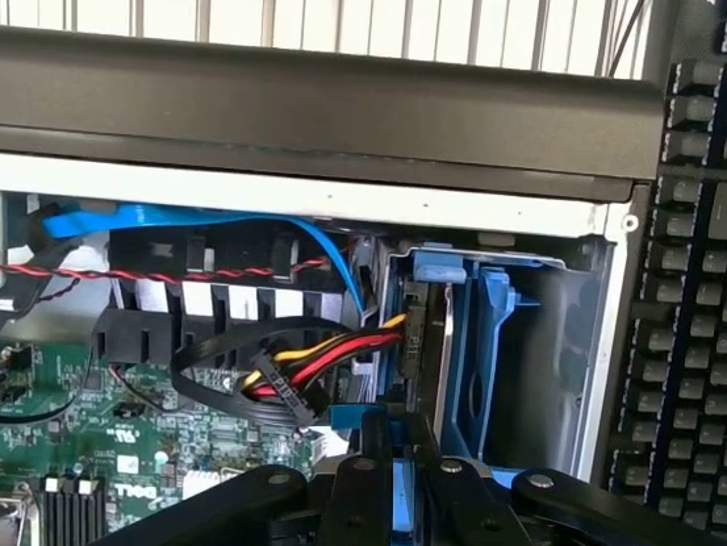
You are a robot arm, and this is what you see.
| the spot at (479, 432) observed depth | 8.1 in |
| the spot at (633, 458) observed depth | 12.7 in |
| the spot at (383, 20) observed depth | 12.4 in |
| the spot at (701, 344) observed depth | 12.1 in |
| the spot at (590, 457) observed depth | 6.6 in |
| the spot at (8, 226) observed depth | 6.5 in |
